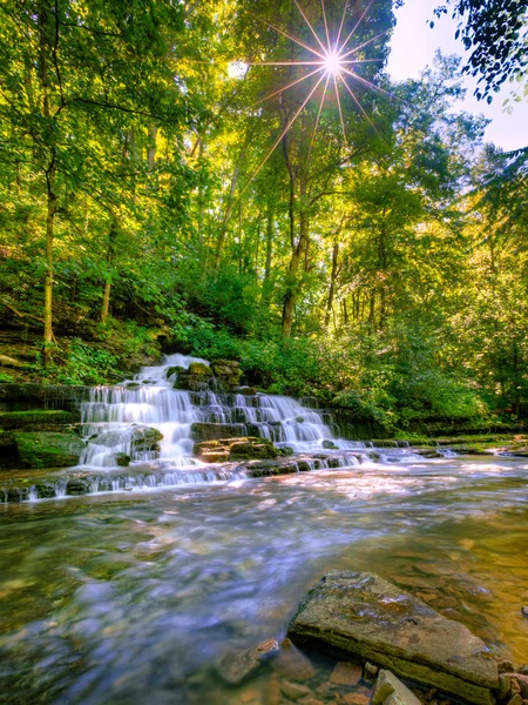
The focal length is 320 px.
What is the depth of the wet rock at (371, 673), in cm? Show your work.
Edge pixels: (369, 662), (369, 682)
Actual size ≈ 9.6 cm
Size in pixels = 682 - 662 = 20 px
Depth = focal length * actual size / size in pixels = 320 * 9.6 / 20 = 153.6 cm
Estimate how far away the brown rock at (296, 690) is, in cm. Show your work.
Edge pixels: (280, 686), (312, 693)
Actual size ≈ 15.7 cm
Size in pixels = sqrt((312 - 280)^2 + (693 - 686)^2) = 33 px
Depth = focal length * actual size / size in pixels = 320 * 15.7 / 33 = 152.2 cm
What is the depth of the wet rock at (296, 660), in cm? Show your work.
Edge pixels: (280, 644), (313, 676)
Actual size ≈ 24.6 cm
Size in pixels = sqrt((313 - 280)^2 + (676 - 644)^2) = 46 px
Depth = focal length * actual size / size in pixels = 320 * 24.6 / 46 = 171.1 cm
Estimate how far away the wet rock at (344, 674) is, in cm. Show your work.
Edge pixels: (330, 674), (361, 674)
Actual size ≈ 15.7 cm
Size in pixels = 361 - 330 = 31 px
Depth = focal length * actual size / size in pixels = 320 * 15.7 / 31 = 162.1 cm
